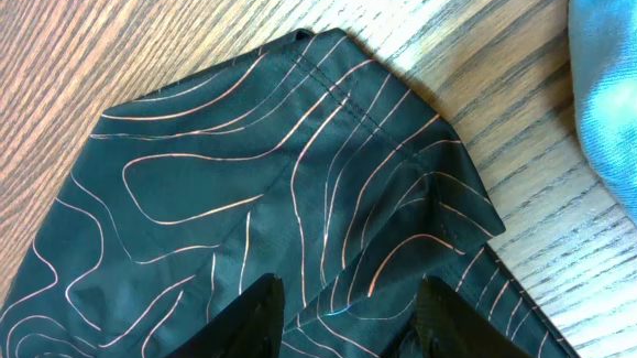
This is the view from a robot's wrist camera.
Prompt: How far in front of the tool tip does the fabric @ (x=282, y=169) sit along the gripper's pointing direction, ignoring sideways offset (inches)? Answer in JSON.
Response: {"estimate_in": 2.4}

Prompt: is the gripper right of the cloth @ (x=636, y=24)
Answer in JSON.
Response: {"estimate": false}

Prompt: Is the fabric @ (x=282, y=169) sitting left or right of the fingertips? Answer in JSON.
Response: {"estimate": "left"}

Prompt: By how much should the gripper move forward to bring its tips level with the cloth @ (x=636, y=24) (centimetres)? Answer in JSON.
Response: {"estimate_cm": 2.7}

